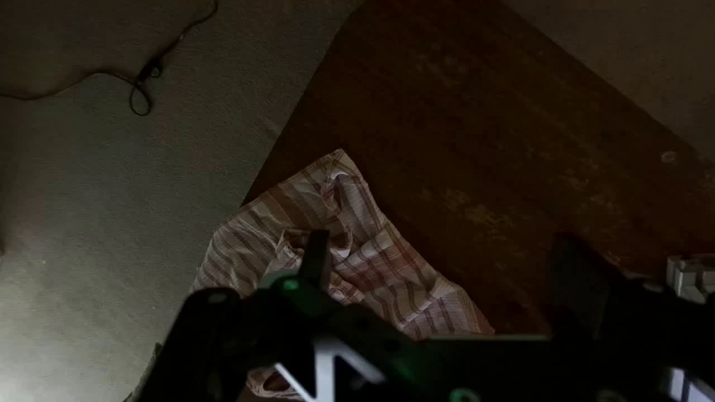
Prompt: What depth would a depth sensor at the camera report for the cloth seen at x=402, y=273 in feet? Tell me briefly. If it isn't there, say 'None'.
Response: Its depth is about 2.0 ft.

